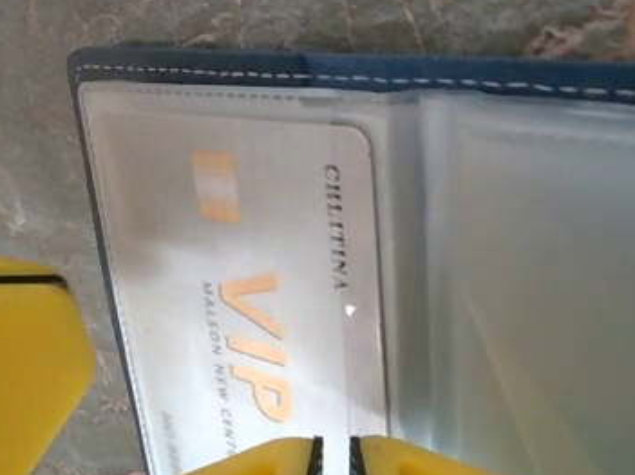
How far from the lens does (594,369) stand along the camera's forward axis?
0.272 ft

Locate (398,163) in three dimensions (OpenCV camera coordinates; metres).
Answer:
(0.010, -0.009, 0.086)

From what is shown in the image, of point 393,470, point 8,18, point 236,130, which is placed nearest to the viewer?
point 393,470

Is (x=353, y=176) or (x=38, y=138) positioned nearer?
(x=353, y=176)

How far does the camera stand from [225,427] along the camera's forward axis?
0.411ft

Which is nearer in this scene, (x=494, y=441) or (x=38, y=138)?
(x=494, y=441)

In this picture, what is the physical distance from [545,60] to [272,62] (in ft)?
0.14

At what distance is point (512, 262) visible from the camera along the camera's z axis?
0.09 metres

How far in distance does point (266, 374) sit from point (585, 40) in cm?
6.9

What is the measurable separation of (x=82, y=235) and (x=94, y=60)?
0.04 meters

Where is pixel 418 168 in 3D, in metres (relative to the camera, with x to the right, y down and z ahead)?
(0.013, -0.009, 0.087)

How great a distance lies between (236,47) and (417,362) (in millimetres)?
54

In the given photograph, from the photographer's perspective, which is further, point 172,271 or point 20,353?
point 172,271

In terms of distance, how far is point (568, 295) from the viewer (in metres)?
0.08

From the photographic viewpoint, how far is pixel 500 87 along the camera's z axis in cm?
8.0

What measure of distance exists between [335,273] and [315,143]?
0.71 inches

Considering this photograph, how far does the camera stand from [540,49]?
0.08 metres

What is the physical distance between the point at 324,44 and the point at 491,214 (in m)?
0.03

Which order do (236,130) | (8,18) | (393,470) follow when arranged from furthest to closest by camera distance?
1. (8,18)
2. (236,130)
3. (393,470)

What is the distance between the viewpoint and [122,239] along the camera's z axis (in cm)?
12.6

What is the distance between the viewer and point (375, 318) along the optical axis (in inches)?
3.72

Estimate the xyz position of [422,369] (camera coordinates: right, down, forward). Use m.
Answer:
(0.014, 0.018, 0.098)

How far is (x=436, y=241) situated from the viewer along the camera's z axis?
0.09 m
